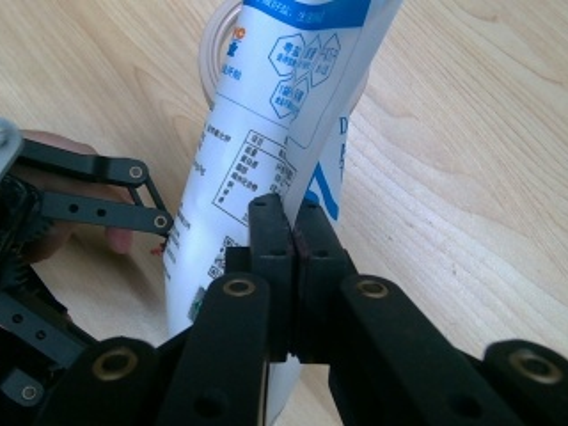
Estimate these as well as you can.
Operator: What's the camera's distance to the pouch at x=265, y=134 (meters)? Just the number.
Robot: 0.139
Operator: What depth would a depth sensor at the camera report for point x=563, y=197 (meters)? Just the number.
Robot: 0.281
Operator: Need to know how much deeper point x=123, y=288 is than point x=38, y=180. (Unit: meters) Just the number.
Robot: 0.100
